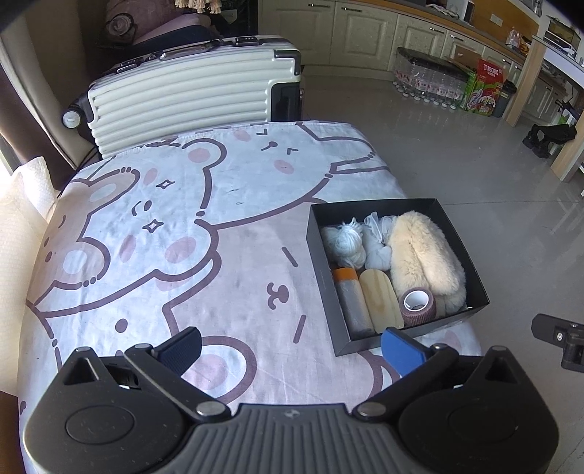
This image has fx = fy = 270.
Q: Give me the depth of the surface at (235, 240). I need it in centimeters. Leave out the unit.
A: 39.1
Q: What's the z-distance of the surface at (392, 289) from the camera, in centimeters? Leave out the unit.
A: 33.0
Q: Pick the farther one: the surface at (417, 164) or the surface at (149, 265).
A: surface at (417, 164)
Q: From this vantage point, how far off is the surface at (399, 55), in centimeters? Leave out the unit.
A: 103.4
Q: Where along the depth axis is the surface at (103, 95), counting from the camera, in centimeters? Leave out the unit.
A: 38.2
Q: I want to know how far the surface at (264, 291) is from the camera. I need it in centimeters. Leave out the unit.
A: 35.0
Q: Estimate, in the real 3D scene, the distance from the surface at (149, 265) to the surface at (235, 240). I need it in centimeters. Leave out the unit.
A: 13.6
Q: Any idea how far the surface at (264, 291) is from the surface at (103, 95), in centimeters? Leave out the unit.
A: 52.9
